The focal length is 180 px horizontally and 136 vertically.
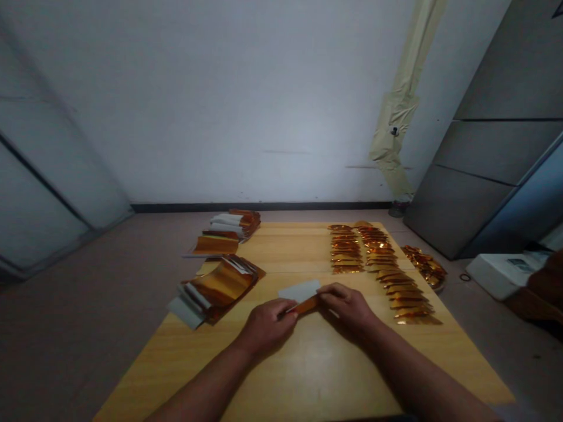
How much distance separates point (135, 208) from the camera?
6.647ft

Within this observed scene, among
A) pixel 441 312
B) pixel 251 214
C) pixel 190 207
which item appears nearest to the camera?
pixel 441 312

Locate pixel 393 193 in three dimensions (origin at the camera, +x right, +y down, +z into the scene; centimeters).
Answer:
(109.0, -22.4, 161.9)

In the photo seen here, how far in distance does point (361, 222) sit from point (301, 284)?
15.87 inches

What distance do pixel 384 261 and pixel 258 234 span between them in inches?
16.93

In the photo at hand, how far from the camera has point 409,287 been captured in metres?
0.409

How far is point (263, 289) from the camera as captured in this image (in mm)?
468

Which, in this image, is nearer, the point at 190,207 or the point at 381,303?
the point at 381,303

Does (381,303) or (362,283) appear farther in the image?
(362,283)

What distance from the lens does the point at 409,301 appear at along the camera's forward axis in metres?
0.376

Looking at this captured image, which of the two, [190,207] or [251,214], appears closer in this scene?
[251,214]

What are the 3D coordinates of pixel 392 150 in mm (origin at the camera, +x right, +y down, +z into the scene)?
(918, -679, 1374)

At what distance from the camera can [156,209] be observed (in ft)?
6.573

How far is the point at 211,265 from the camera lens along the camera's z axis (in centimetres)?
55.4

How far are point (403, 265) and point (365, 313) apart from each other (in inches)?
10.54

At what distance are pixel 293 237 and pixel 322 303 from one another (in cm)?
31.5

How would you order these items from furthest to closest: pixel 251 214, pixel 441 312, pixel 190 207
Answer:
pixel 190 207 > pixel 251 214 > pixel 441 312

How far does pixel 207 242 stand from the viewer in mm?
667

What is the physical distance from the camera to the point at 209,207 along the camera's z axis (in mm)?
2031

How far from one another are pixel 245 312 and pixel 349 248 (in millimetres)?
349

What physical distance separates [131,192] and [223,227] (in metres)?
1.583

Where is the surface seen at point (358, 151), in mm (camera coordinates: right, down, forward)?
(625, -647, 1408)

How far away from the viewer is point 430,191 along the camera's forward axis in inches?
43.98
